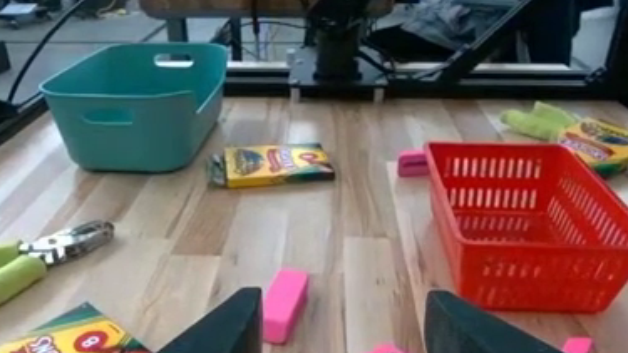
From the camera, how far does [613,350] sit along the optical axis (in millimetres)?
323

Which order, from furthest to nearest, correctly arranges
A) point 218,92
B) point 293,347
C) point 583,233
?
point 218,92, point 583,233, point 293,347

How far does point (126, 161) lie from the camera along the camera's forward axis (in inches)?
21.81

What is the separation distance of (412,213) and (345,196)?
0.217 ft

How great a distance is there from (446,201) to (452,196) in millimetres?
105

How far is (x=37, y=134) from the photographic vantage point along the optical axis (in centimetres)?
66.1

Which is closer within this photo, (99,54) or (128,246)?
(128,246)

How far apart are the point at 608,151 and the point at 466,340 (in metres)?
0.559

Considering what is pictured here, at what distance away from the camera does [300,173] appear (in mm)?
537

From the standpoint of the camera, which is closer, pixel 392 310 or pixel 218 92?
pixel 392 310

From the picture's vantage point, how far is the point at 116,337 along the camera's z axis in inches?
11.99

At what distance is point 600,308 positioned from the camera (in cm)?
35.6

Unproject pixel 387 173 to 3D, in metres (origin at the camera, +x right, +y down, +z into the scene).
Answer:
(0.075, -0.002, 0.561)

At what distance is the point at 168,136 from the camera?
1.781ft

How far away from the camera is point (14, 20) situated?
3.985m

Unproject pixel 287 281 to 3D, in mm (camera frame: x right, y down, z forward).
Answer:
(-18, 72, 363)

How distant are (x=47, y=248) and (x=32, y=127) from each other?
1.112 feet

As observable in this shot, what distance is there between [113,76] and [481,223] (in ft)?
1.652

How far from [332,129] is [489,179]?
246mm

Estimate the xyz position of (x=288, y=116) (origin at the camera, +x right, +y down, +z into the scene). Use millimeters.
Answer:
(-33, -77, 718)

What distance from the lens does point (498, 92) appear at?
814 mm

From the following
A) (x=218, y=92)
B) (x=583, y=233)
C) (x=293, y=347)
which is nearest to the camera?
(x=293, y=347)

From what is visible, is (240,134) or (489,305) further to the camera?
(240,134)
